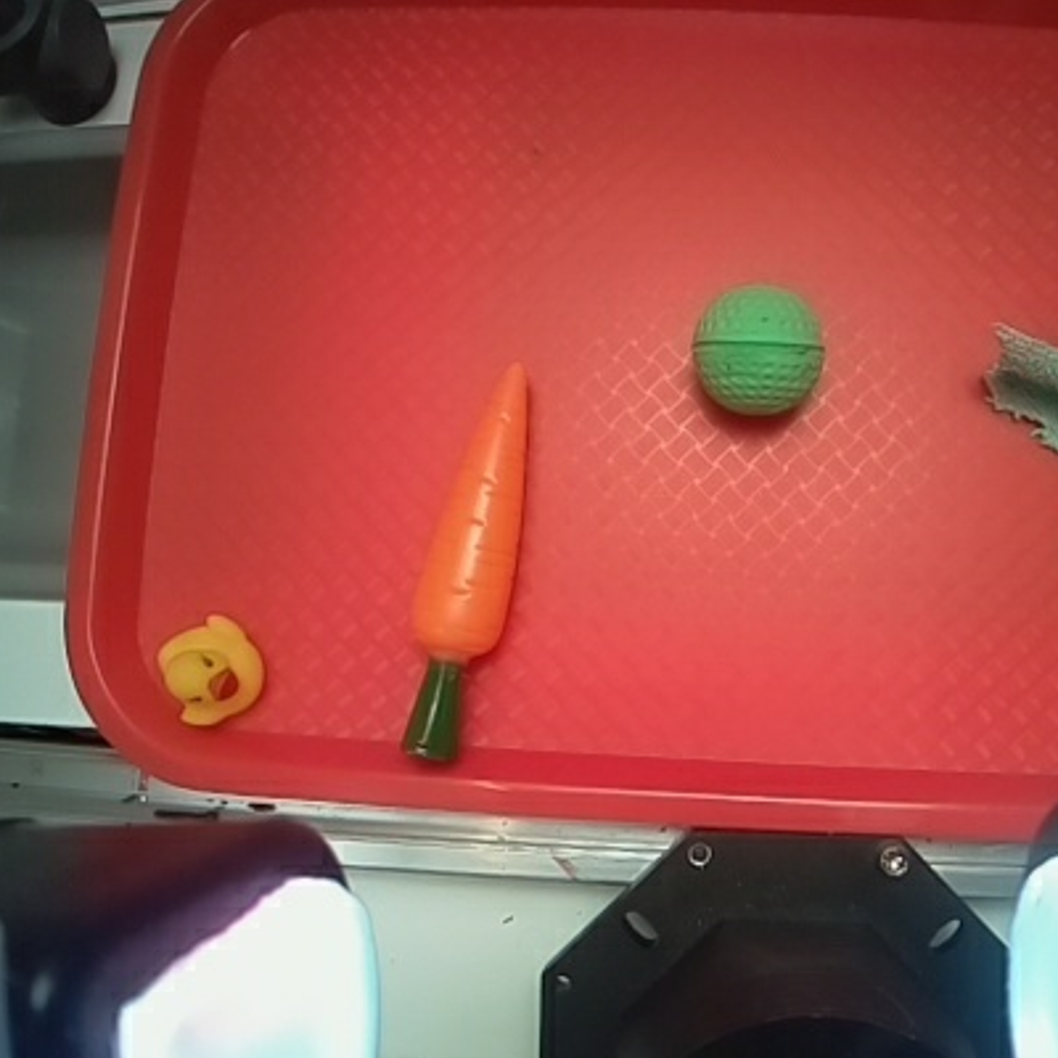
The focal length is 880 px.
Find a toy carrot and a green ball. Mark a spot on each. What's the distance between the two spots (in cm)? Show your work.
Toy carrot: pixel (472, 551), depth ~ 28.1 cm
Green ball: pixel (757, 350), depth ~ 27.6 cm
Difference across the image ~ 11.1 cm
Depth difference = 28.1 - 27.6 = 0.5 cm
Total distance = sqrt(difference across the image**2 + depth difference**2) = sqrt(11.1**2 + 0.5**2) = 11.1 cm
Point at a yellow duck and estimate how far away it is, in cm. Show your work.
Pixel: (207, 670)
Edge pixels: (191, 627), (235, 714)
Span in the image = sqrt((235 - 191)**2 + (714 - 627)**2) = 97 px
Physical span ~ 3.3 cm
Distance from the camera = focal length * physical span / span in the image = 880 * 3.3 / 97 = 29.9 cm
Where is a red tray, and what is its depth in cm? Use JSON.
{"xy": [651, 773], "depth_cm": 28.4}
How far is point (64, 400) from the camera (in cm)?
32.2
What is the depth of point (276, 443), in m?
0.30
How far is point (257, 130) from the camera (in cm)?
31.5
